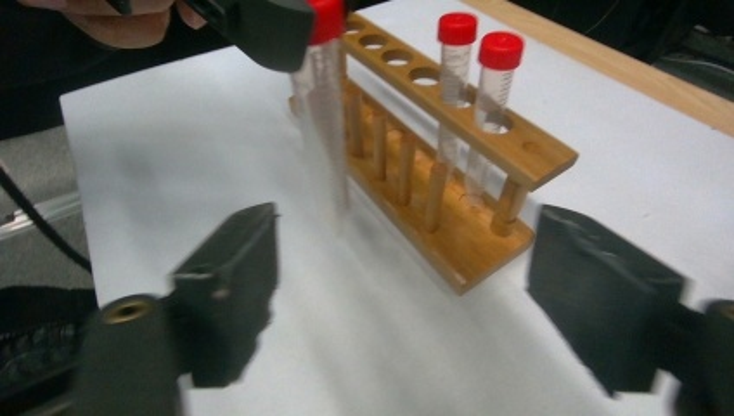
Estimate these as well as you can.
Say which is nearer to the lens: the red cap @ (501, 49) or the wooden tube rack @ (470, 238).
The red cap is closer.
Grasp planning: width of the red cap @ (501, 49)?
Looks like 1.9 centimeters.
